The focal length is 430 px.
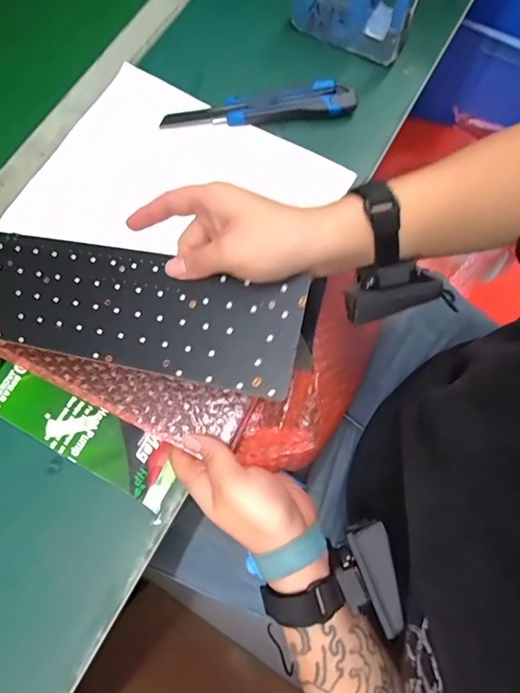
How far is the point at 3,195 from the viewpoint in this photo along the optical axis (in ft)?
1.471

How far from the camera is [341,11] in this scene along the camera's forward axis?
46.9cm

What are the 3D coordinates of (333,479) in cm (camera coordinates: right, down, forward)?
(8.5, 15.3, 49.2)

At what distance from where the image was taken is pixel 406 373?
0.513 meters

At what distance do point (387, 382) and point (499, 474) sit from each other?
0.283 meters

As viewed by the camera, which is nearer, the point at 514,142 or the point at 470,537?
the point at 470,537

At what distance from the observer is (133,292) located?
341 mm

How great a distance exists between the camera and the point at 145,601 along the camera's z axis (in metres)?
0.751

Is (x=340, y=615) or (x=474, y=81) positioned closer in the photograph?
(x=340, y=615)

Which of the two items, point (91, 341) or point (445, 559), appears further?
point (91, 341)

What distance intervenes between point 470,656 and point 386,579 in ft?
0.282

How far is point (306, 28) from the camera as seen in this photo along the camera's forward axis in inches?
19.80

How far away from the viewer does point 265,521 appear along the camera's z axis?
0.961 ft

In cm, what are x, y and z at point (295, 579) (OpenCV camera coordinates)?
(2.4, 16.0, 29.4)

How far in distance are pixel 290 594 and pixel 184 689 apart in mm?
513

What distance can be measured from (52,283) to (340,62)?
0.438m

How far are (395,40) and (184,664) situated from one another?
91.4 cm

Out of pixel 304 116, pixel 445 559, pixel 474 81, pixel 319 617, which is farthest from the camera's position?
pixel 474 81

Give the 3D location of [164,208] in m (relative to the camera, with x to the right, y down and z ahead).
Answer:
(-0.073, -0.105, 0.327)

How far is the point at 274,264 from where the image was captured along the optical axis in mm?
297

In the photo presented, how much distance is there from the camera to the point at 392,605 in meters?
0.291

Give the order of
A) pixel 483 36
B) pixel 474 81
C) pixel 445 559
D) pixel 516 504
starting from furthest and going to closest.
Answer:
1. pixel 474 81
2. pixel 483 36
3. pixel 445 559
4. pixel 516 504
